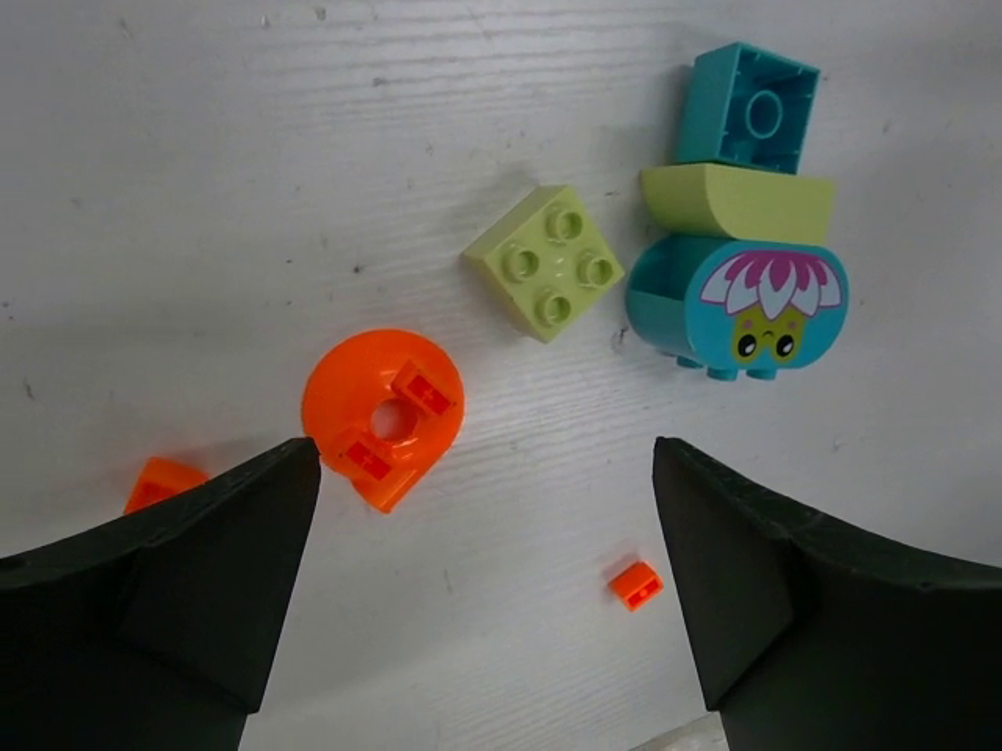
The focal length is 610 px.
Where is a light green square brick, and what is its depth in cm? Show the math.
Position in the image: (547, 262)
Opposite edges: (509, 212), (587, 306)
Span in the image = sqrt((587 - 509)^2 + (306 - 212)^2) = 122 px
Real span: about 3.4 cm
Depth = focal length * real span / span in the image = 610 * 3.4 / 122 = 17.0 cm
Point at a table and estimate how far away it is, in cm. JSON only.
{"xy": [235, 188], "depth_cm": 15.3}
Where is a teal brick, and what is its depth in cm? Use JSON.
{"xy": [752, 107], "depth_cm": 18.0}
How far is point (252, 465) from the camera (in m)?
0.123
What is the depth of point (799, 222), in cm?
18.0
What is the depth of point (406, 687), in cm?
21.0
